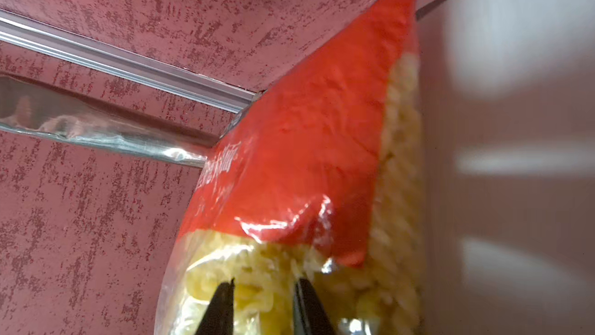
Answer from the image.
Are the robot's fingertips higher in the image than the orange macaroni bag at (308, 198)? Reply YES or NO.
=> NO
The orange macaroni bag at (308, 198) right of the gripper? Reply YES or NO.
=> YES
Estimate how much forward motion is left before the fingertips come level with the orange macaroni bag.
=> 1.0 centimetres
